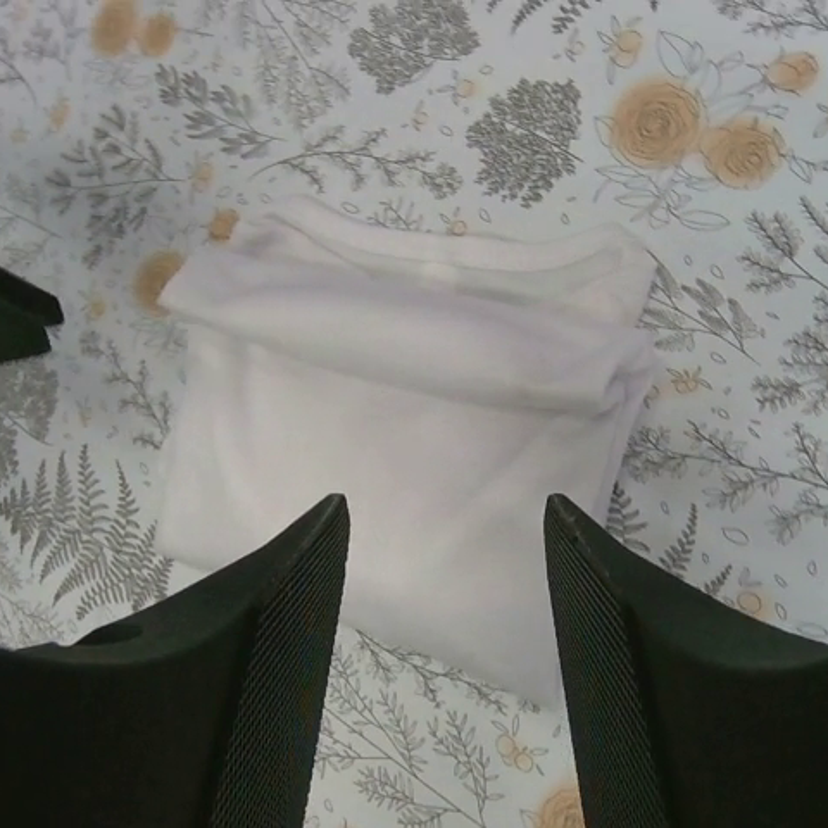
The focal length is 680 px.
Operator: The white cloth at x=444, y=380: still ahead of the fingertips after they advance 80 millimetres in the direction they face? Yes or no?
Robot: yes
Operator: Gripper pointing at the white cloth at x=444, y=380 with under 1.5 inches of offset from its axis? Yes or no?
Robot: no
